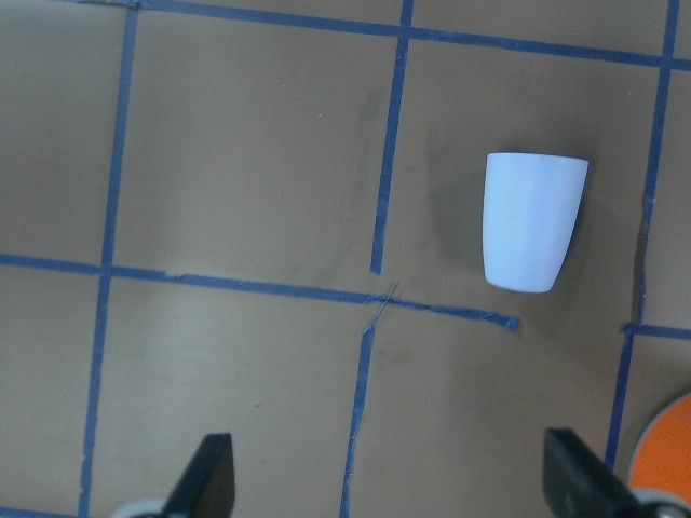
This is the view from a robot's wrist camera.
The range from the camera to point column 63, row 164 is 0.451 m.
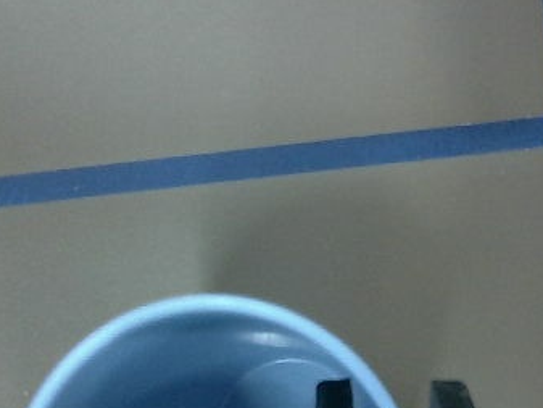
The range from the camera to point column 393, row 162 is 0.240 m.
